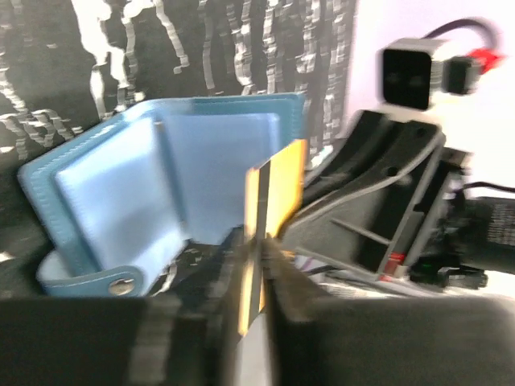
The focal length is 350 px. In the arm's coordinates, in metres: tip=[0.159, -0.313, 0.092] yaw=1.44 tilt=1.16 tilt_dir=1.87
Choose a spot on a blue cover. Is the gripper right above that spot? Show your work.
Blue cover: at (135, 189)
Spot straight below the gripper: (125, 202)
Error right in the image: about 0.009 m
Error up in the image: about 0.003 m
Image right, in the arm's axes = (cos(yaw), sin(yaw)) = (cos(1.44), sin(1.44)) = (0.130, 0.991)
Image up, in the arm's axes = (-sin(yaw), cos(yaw)) = (-0.991, 0.130)
Move = error right * image right + error up * image up = 0.009 * (0.130, 0.991) + 0.003 * (-0.991, 0.130) = (-0.002, 0.009) m
Target = tip + move = (0.159, -0.313) + (-0.002, 0.009) = (0.157, -0.304) m
Distance to move = sqrt((-0.002)^2 + 0.009^2) = 0.009 m
Lined up (within 0.02 m)? 0.009 < 0.02, so yes
